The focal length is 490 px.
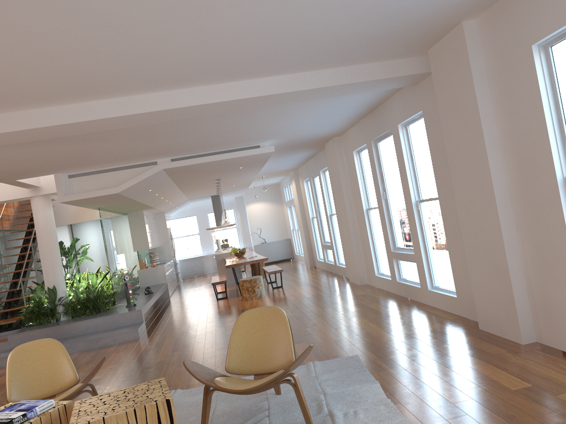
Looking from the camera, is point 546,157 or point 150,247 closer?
point 546,157

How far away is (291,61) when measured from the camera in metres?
4.42

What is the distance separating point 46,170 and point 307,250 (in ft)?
25.7

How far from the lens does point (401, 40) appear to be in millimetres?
4403

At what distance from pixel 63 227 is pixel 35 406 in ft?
35.0

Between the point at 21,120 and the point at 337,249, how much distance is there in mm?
7512

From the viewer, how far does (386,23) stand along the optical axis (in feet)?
12.8

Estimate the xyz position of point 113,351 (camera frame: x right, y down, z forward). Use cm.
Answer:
(-239, 197, 688)

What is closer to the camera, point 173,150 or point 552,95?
point 552,95

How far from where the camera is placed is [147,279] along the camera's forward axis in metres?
12.3

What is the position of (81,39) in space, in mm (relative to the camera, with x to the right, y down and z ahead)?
(-1321, -1132, 3213)

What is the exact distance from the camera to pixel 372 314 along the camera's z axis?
628 cm

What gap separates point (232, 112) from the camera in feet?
18.3

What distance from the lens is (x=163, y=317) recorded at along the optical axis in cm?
924

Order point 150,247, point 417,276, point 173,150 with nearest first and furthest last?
1. point 417,276
2. point 173,150
3. point 150,247

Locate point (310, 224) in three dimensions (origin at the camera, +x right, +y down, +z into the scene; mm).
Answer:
(730, 347, 13077)

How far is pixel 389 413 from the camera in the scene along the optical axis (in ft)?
10.7

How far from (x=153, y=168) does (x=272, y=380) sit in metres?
5.23

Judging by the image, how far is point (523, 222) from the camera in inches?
159

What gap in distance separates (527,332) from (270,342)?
2.20m

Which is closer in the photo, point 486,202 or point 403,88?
point 486,202

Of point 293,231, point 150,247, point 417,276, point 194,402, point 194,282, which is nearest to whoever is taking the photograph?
point 194,402

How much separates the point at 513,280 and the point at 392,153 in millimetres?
3013
